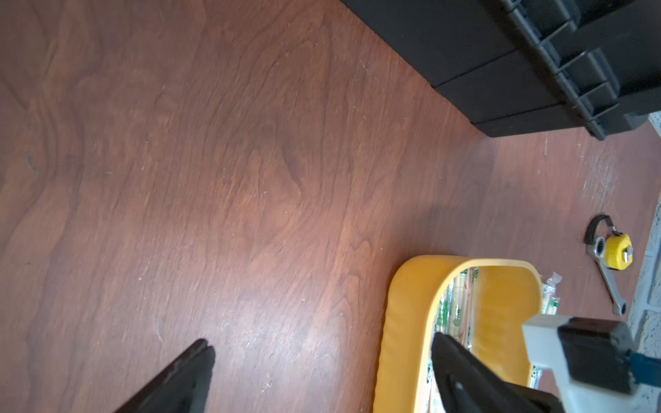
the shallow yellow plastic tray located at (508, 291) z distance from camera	26 centimetres
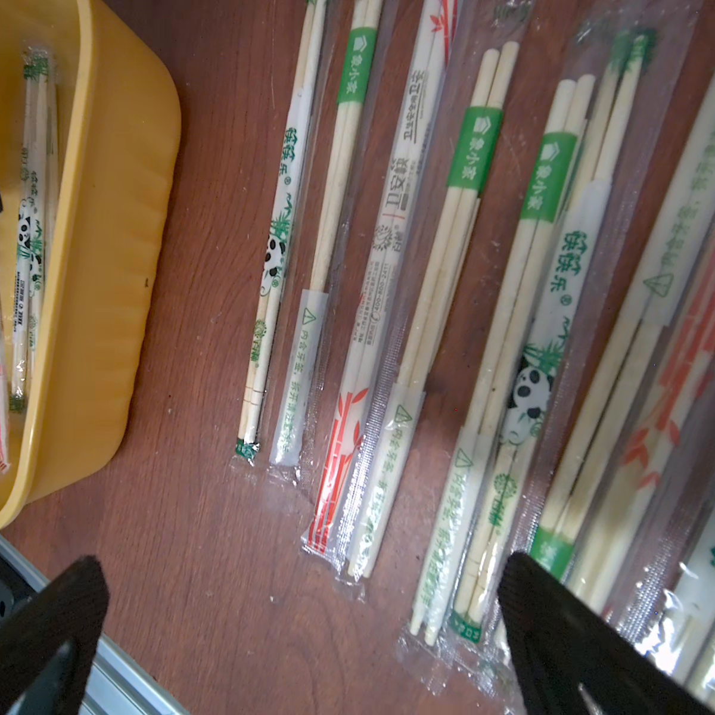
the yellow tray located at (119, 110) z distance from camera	16 centimetres
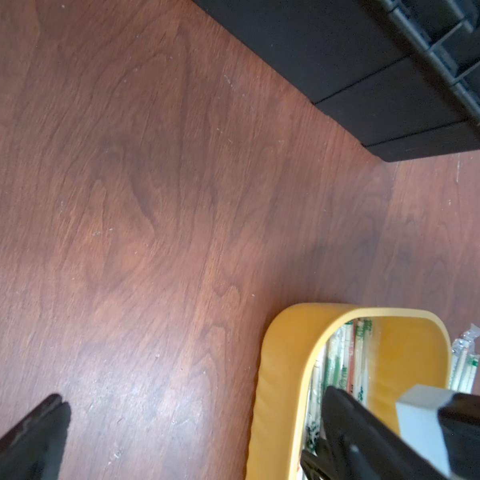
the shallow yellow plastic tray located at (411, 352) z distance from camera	25 centimetres
